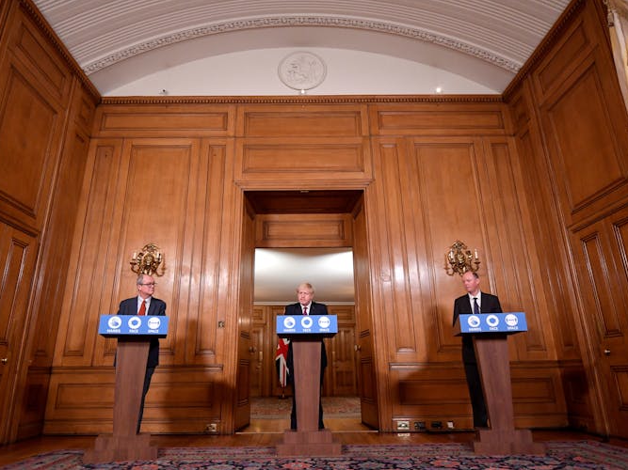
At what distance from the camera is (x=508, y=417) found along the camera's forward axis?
307 centimetres

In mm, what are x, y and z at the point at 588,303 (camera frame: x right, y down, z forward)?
(2548, 633, 4053)

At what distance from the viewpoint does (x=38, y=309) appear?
4084 millimetres

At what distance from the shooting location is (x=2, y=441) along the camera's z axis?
3.58m

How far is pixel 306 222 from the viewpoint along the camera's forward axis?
228 inches

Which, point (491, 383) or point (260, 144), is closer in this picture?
point (491, 383)

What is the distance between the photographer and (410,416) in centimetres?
434

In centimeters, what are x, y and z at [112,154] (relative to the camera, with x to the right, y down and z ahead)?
(-244, -98, 512)

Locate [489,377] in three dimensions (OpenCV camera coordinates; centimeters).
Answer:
(125, 102, 311)

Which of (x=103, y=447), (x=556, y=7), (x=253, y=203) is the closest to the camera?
(x=103, y=447)

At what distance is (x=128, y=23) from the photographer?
4.85 metres

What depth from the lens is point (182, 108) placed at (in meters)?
5.36

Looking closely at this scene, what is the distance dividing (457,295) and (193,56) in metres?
4.40

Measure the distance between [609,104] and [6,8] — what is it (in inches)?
211

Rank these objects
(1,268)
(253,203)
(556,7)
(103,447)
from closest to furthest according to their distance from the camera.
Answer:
(103,447)
(1,268)
(556,7)
(253,203)

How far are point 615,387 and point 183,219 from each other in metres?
4.48

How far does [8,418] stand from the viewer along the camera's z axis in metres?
3.67

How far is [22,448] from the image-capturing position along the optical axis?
134 inches

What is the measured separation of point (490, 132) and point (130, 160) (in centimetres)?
441

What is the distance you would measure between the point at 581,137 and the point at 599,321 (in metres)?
1.72

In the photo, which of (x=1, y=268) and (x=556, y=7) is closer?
(x=1, y=268)

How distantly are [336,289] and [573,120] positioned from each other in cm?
768
